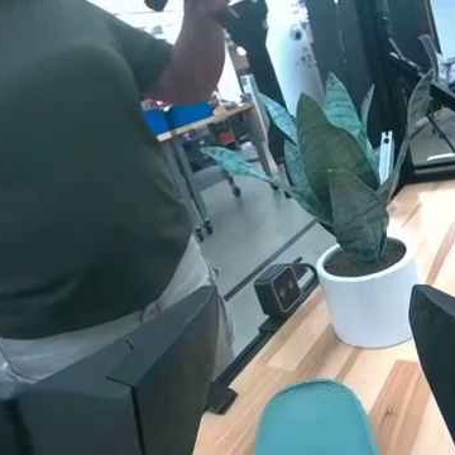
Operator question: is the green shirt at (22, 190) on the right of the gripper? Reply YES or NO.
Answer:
NO
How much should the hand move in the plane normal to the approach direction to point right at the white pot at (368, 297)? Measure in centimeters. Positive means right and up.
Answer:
6.9, -12.6
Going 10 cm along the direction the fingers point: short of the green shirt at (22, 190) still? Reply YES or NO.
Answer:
YES
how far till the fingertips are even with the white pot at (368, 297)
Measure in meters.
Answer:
0.219
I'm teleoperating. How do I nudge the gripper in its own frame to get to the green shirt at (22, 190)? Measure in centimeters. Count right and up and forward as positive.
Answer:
-26.9, -5.2, 30.4
